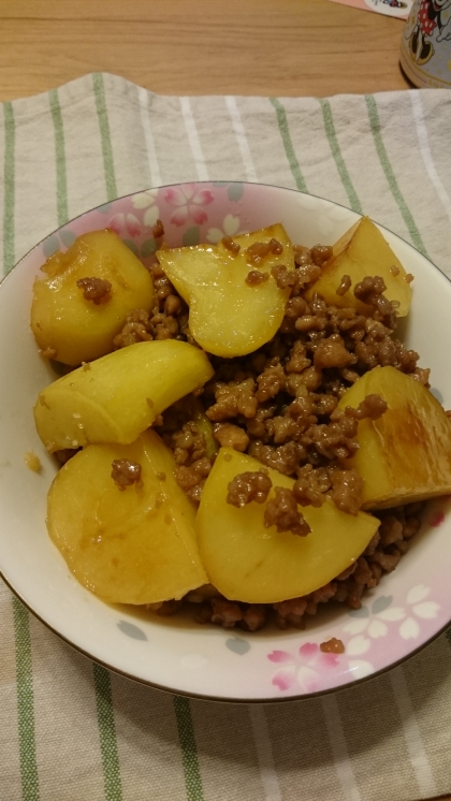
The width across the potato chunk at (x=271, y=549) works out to 5.4 cm.
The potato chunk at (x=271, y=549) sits 27.5 cm from the camera.
